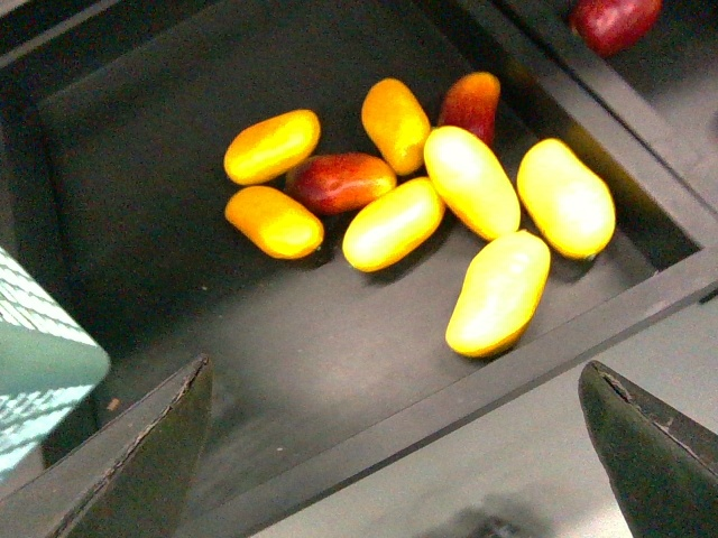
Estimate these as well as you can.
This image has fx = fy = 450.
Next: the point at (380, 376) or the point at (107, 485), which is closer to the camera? The point at (107, 485).
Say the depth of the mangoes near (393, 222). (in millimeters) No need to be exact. Approx. 398 mm.
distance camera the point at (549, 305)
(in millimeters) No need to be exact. Approx. 364 mm.
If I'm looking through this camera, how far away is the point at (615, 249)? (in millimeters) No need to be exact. Approx. 369 mm.
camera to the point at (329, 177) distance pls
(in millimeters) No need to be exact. Approx. 441 mm.
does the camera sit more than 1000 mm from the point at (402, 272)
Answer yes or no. No.
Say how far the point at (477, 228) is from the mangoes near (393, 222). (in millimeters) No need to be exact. Approx. 74 mm.
